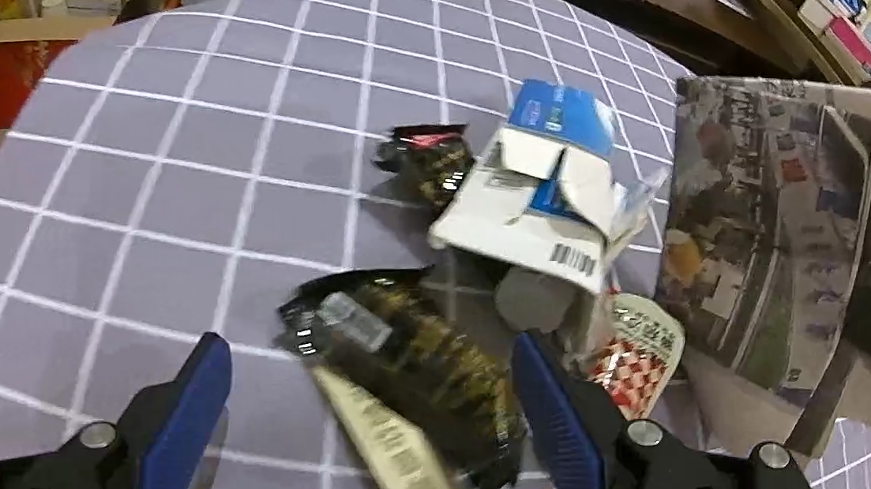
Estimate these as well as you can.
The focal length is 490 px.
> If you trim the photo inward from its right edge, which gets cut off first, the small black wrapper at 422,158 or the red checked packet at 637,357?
The red checked packet.
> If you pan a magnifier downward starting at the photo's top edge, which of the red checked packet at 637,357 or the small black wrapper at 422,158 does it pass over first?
The small black wrapper.
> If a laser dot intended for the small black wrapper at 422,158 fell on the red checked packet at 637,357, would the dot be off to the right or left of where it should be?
Right.
